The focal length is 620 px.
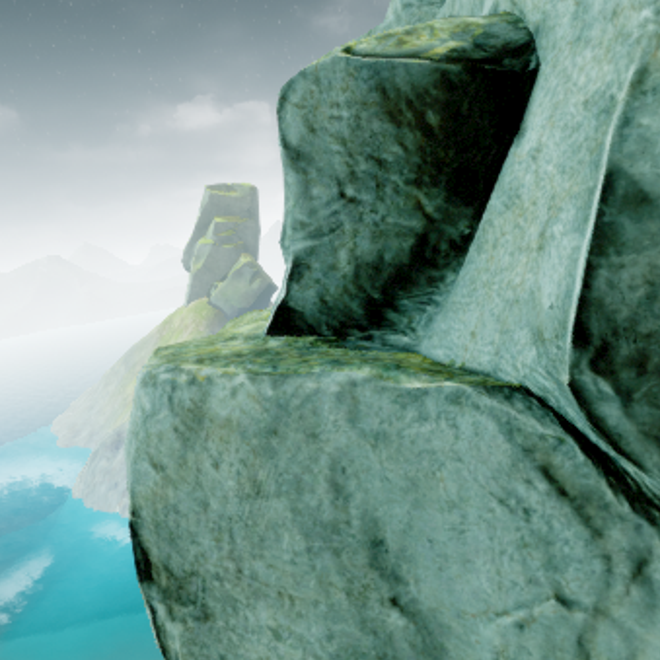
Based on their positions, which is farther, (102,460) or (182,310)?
(182,310)

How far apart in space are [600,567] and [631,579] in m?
0.04

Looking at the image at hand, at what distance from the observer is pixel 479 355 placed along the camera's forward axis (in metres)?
1.07

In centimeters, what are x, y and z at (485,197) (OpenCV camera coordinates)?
(30, -25, 114)

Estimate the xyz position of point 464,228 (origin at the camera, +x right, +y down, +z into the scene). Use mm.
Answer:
(263, -200, 1179)

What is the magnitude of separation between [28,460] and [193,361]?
78.1 m

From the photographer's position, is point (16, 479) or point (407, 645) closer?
point (407, 645)

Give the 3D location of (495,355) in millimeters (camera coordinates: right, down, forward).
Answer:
(272, 38, 1008)

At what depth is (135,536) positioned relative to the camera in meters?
1.23

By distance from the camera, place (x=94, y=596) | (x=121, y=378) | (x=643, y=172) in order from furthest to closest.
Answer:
(x=121, y=378), (x=94, y=596), (x=643, y=172)

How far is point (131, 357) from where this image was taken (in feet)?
245

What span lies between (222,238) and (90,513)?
36283 mm

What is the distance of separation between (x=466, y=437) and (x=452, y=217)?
46cm

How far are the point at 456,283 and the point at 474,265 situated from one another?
0.07m

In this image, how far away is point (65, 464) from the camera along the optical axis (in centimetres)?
6566

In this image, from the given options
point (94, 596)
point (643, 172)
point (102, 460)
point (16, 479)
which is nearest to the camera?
point (643, 172)

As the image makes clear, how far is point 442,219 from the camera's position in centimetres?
119

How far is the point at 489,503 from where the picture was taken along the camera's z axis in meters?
0.90

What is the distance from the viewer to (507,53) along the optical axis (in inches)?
41.9

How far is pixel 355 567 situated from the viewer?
1.01 m

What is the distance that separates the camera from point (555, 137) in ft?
3.10

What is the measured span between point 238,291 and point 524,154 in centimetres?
7135

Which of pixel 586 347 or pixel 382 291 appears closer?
pixel 586 347
